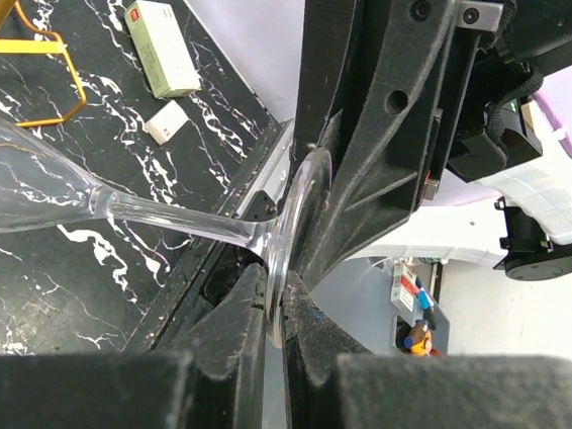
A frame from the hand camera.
How far must I push the gripper forward so the fingertips line up with the smaller white box located at <167, 121>? Tell me briefly.
356 mm more.
Which way to the smaller white box located at <167, 121> from the tool tip, left or right? Tell me briefly.
Left!
